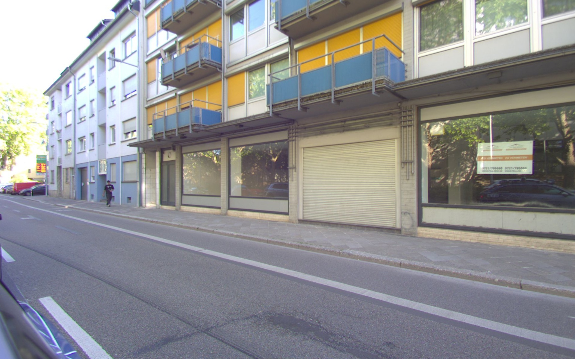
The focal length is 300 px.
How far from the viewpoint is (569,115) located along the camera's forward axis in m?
7.07

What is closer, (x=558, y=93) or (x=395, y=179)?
(x=558, y=93)

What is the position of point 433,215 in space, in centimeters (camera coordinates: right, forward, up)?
(383, 759, -92)

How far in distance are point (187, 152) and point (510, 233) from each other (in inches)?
537

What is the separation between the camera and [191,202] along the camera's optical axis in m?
15.1

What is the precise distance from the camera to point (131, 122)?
20158mm

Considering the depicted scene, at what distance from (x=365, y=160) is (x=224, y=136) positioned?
266 inches

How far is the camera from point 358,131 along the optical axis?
8.98m

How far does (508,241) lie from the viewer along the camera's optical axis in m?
6.55

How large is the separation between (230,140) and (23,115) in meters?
88.1

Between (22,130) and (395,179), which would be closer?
(395,179)

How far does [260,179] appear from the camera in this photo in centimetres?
2014

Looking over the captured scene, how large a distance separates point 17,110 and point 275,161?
86.9 meters

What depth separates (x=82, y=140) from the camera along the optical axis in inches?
1114

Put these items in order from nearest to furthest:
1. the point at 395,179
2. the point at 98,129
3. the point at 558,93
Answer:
the point at 558,93, the point at 395,179, the point at 98,129

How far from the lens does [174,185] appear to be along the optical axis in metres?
16.3

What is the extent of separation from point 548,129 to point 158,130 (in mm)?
14860

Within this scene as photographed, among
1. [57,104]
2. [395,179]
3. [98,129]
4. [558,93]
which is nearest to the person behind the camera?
[558,93]

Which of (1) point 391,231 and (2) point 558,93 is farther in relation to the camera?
(1) point 391,231

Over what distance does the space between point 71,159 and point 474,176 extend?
3413 centimetres

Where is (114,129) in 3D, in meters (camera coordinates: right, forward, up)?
(-12.24, 21.73, 3.45)

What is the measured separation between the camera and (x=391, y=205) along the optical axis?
8.32m

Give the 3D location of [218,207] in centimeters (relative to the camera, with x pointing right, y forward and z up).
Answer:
(-296, 1364, -127)
